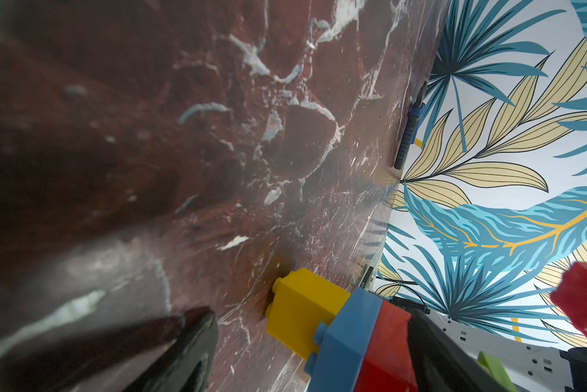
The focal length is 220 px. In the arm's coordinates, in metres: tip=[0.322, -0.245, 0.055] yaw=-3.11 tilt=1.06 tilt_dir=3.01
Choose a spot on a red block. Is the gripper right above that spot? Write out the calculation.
Red block: at (385, 373)
Going straight down, the gripper lands at: (246, 278)
Offset right in the image: about 0.004 m
Offset up in the image: about -0.015 m
Image right, in the arm's axes = (cos(yaw), sin(yaw)) = (cos(-3.11), sin(-3.11)) = (-1.000, -0.032)
Image up, in the arm's axes = (-sin(yaw), cos(yaw)) = (0.032, -1.000)
Move = offset right * image right + offset up * image up = 0.004 * (-1.000, -0.032) + (-0.015) * (0.032, -1.000) = (-0.004, 0.015) m
Target = tip + move = (0.322, -0.245) + (-0.004, 0.015) = (0.318, -0.230) m
Length of the move = sqrt((-0.004)^2 + 0.015^2) = 0.016 m
Lined up (within 0.02 m)? 0.016 < 0.02, so yes
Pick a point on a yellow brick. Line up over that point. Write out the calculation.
Yellow brick: at (309, 300)
Going straight down, the gripper lands at: (246, 278)
Offset right in the image: about 0.017 m
Offset up in the image: about -0.022 m
Image right, in the arm's axes = (cos(yaw), sin(yaw)) = (cos(-3.11), sin(-3.11)) = (-1.000, -0.032)
Image up, in the arm's axes = (-sin(yaw), cos(yaw)) = (0.032, -1.000)
Move = offset right * image right + offset up * image up = 0.017 * (-1.000, -0.032) + (-0.022) * (0.032, -1.000) = (-0.018, 0.021) m
Target = tip + move = (0.322, -0.245) + (-0.018, 0.021) = (0.304, -0.224) m
Length of the move = sqrt((-0.018)^2 + 0.021^2) = 0.028 m
Lined up before the move (within 0.02 m)? 0.028 >= 0.02, so no
